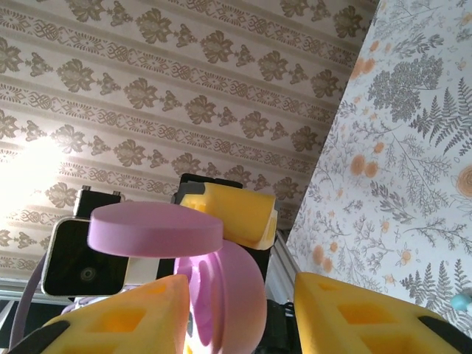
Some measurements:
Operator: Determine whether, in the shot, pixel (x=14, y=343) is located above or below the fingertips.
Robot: below
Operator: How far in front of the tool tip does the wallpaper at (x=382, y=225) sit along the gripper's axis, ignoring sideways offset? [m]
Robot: 0.304 m
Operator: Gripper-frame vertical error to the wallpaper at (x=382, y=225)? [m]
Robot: 0.187 m down
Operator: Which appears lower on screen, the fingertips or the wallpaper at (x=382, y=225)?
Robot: the fingertips
